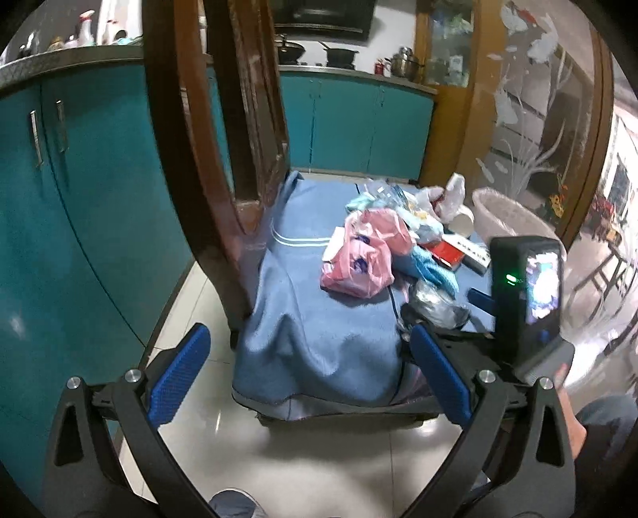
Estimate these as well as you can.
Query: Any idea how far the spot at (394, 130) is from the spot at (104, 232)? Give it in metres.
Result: Around 1.714 m.
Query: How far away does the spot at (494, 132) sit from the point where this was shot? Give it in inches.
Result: Depth: 31.6 in.
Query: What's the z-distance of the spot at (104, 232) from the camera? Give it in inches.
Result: Its depth is about 15.0 in.
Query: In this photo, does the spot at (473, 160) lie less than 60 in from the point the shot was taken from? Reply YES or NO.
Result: YES
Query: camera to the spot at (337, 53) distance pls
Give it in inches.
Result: Maybe 51.1 in.
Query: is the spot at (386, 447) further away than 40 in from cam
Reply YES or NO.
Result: NO
